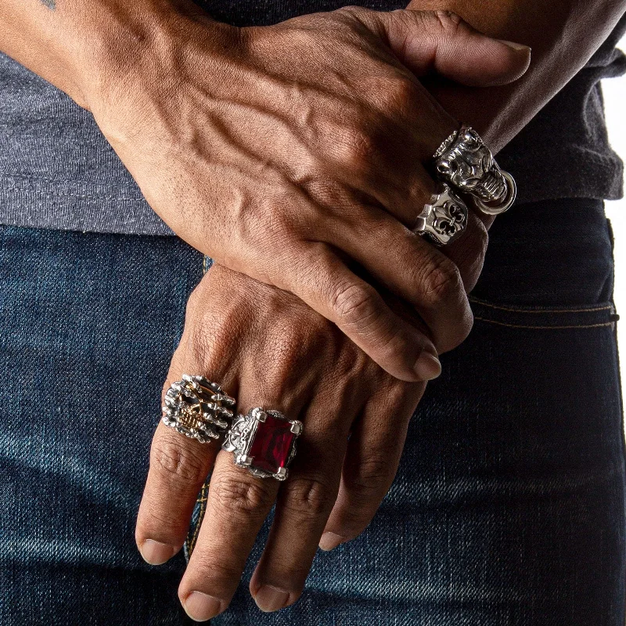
Input: How wide should I open the fingers to get around the fleur-de-lis ring at <442, 217>, in inches?
Output: 0.8
Input: How wide should I open the fingers to get around the red gemstone, in inches?
Output: 0.5
Input: How wide should I open the fingers to get around the red stone ring at <263, 442>, in inches?
Output: 1.0
Input: How wide should I open the fingers to get around the skeleton hand ring at <197, 408>, in inches?
Output: 1.0
